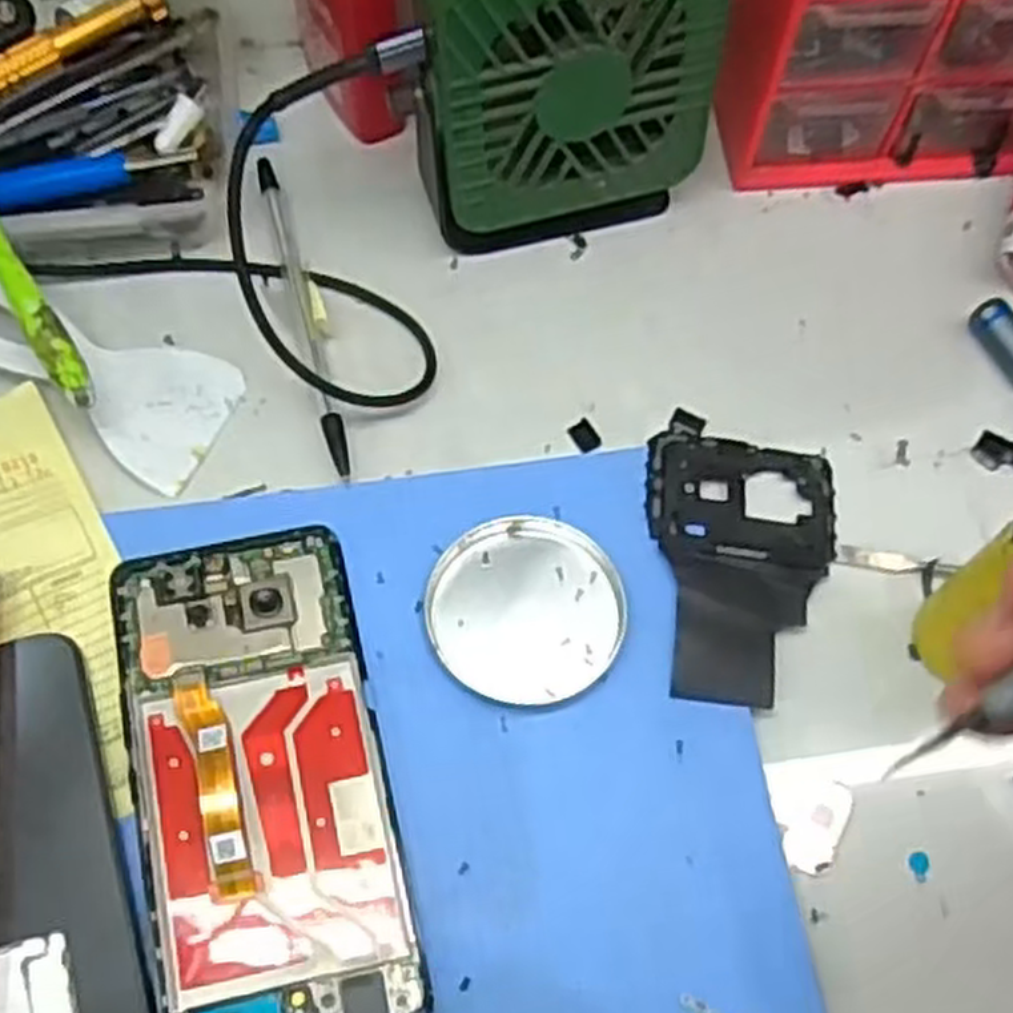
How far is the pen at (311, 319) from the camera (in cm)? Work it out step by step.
Edge pixels: (267, 159), (349, 479)
True size parallel to the image plane ~ 12.1 cm
Size in the image = sqrt((349 - 267)**2 + (479 - 159)**2) = 330 px
Focal length ~ 1070 px
Depth = focal length * true size / size in the image = 1070 * 12.1 / 330 = 39.2 cm
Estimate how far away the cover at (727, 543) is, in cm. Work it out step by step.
Edge pixels: (692, 414), (692, 702)
True size parallel to the image plane ~ 9.9 cm
Size in the image = 702 - 414 = 288 px
Depth = focal length * true size / size in the image = 1070 * 9.9 / 288 = 36.8 cm
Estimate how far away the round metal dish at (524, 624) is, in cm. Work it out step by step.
Edge pixels: (422, 612), (626, 612)
True size parallel to the image plane ~ 6.7 cm
Size in the image = 626 - 422 = 204 px
Depth = focal length * true size / size in the image = 1070 * 6.7 / 204 = 35.1 cm
